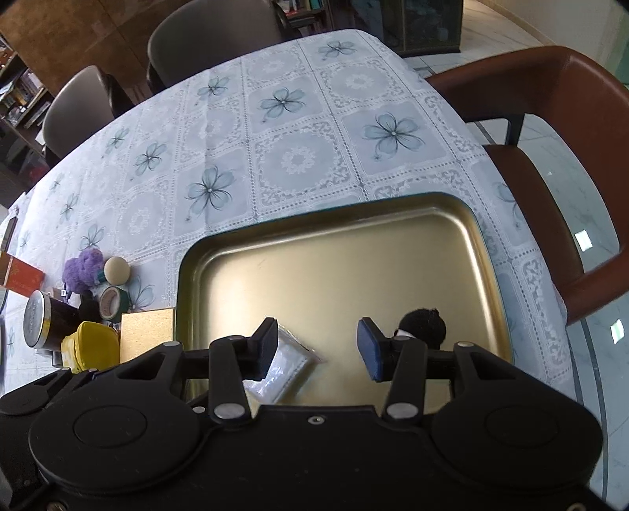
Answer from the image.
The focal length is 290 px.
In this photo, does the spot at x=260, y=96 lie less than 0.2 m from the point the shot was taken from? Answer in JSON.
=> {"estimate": false}
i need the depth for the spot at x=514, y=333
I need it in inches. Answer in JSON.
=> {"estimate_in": 9.0}
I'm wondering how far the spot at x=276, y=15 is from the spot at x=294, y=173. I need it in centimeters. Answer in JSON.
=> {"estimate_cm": 83.9}
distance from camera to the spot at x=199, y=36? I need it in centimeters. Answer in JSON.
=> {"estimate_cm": 79.5}
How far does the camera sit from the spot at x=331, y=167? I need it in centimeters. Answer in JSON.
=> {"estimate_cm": 33.9}
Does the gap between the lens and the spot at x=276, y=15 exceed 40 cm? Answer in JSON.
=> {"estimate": true}
